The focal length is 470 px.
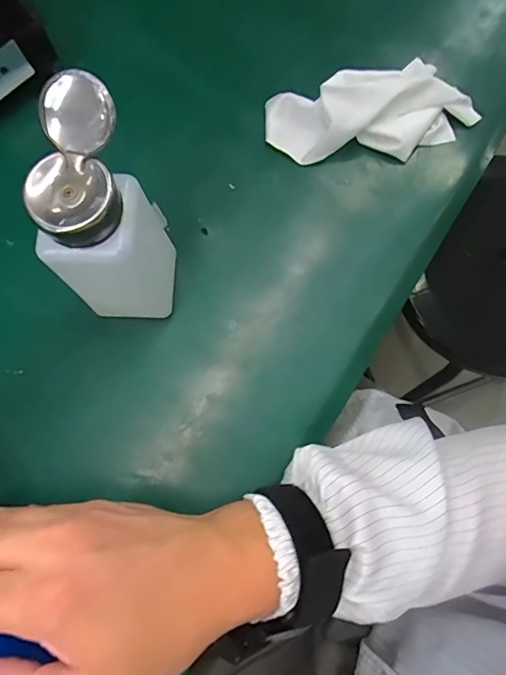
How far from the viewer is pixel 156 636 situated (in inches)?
7.61

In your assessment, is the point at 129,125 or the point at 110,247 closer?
the point at 110,247

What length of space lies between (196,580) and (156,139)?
0.289 metres

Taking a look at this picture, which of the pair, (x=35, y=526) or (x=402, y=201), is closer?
(x=35, y=526)

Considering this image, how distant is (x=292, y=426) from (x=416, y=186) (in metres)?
0.195

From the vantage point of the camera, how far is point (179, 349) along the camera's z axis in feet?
1.072

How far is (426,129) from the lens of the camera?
0.342m

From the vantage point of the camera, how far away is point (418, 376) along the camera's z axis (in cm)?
94.7

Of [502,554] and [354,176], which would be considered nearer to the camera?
[502,554]

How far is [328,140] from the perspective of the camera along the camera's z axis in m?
0.334

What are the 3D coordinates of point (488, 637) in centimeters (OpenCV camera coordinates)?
(13.1, 16.7, 26.1)

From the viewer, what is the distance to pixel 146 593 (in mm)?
199

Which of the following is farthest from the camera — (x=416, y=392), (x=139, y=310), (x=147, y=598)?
(x=416, y=392)

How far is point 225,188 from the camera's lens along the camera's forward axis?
0.341m

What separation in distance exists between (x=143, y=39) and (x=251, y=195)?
0.149m

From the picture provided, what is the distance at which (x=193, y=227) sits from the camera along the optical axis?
337 millimetres

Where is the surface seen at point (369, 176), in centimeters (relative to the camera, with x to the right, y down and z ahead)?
(8.5, -11.7, 34.2)

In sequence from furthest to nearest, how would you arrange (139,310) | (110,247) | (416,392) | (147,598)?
1. (416,392)
2. (139,310)
3. (110,247)
4. (147,598)

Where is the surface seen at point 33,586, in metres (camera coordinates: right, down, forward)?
(-0.088, 0.099, 0.187)

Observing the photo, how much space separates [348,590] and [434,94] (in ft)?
1.067

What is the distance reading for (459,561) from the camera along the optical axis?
242 millimetres

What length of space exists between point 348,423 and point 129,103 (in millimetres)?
375

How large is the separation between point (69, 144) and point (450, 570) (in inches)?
11.03
